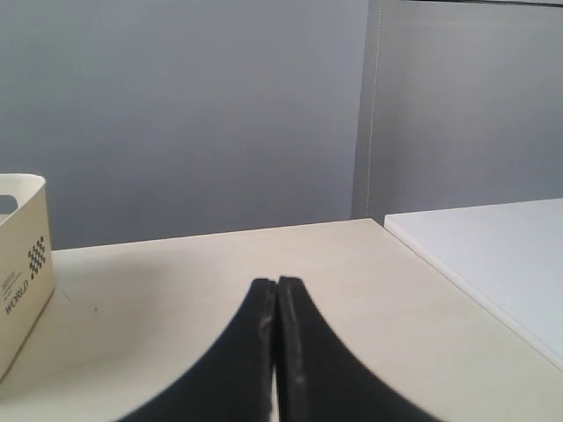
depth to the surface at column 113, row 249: 654 millimeters
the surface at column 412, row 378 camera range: 414 millimeters
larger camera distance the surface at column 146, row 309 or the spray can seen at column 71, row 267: Not found
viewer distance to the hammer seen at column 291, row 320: Not in the image
